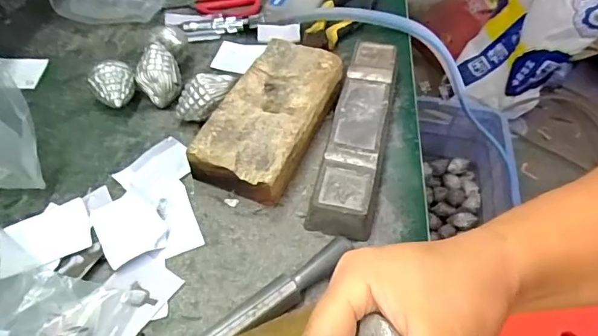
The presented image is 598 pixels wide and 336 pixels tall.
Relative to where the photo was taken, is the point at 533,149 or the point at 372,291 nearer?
the point at 372,291

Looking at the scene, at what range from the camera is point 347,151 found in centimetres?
44.1

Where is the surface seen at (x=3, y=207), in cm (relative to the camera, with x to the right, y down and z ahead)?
(-26.9, 3.6, 43.8)

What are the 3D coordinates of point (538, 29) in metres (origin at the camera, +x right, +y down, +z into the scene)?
(0.598, -0.345, 1.201)

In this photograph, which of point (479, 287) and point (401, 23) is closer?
point (479, 287)

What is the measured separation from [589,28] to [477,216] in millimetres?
518

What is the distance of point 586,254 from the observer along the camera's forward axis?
9.23 inches

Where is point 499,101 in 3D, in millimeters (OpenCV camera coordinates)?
(595, -196, 1427)

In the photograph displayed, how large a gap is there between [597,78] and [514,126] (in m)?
0.317

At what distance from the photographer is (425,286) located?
21.1 centimetres

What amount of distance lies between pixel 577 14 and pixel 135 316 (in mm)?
1186

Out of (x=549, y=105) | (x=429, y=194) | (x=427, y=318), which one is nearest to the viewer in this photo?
(x=427, y=318)

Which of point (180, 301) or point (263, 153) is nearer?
point (180, 301)

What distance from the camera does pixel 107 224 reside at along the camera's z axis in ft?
1.361

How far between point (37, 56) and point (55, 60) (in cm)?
1.9

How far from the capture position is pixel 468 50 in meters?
1.469

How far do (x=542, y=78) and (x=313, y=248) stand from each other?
1.185m

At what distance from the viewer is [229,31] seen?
1.990 ft

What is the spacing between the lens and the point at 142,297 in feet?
1.234

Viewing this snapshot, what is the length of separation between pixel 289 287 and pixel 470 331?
0.177 m

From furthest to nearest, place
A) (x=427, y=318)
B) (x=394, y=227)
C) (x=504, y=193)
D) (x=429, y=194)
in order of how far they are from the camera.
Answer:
(x=429, y=194) > (x=504, y=193) > (x=394, y=227) > (x=427, y=318)

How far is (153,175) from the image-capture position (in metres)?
0.456

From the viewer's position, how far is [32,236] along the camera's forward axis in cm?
40.6
